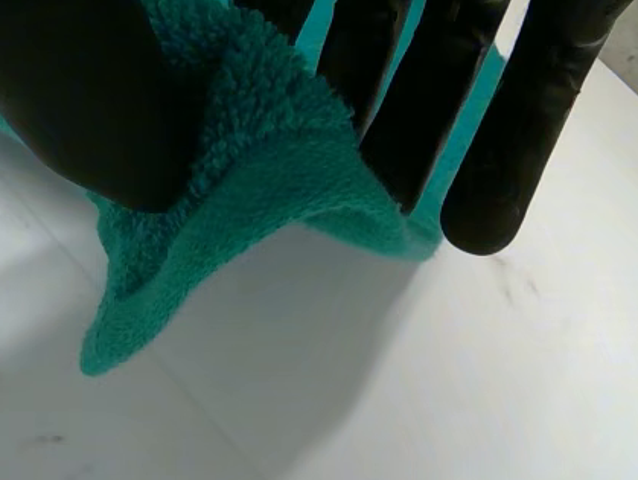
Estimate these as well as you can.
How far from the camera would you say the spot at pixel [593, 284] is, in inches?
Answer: 11.8
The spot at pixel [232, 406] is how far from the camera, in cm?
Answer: 16.3
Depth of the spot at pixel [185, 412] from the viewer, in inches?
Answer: 6.1
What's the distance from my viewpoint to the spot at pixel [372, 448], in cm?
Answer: 17.8
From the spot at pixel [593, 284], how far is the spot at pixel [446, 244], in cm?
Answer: 9.5
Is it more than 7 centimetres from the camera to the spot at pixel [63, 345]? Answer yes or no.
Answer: Yes
